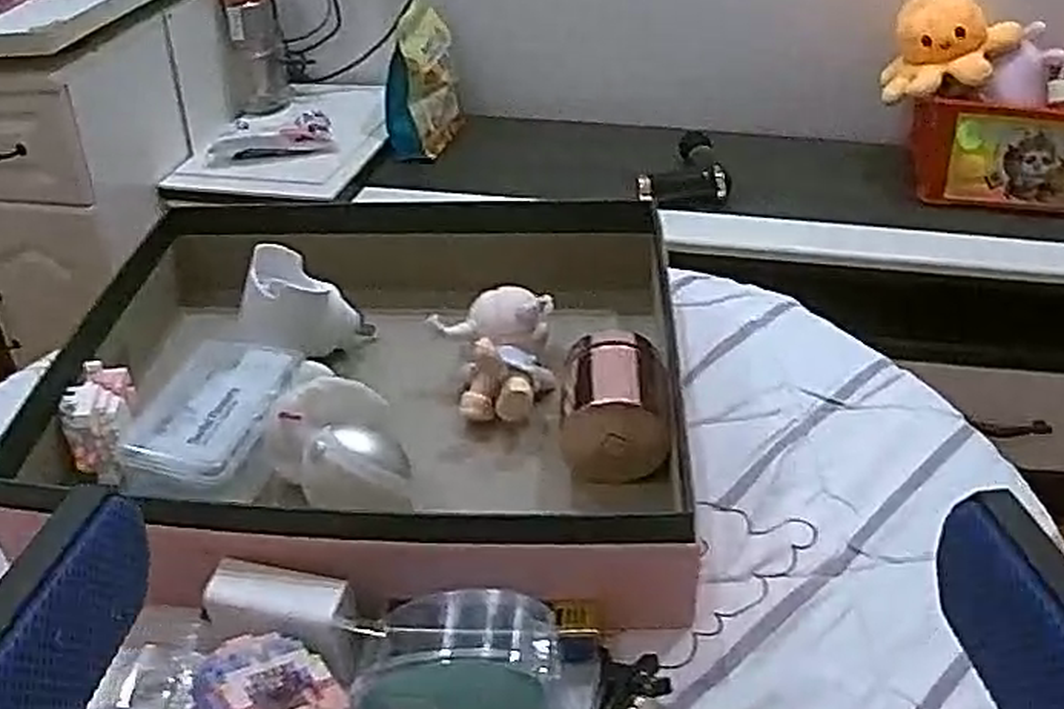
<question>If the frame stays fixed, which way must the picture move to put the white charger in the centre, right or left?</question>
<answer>right</answer>
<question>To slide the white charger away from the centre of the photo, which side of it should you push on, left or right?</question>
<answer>right</answer>
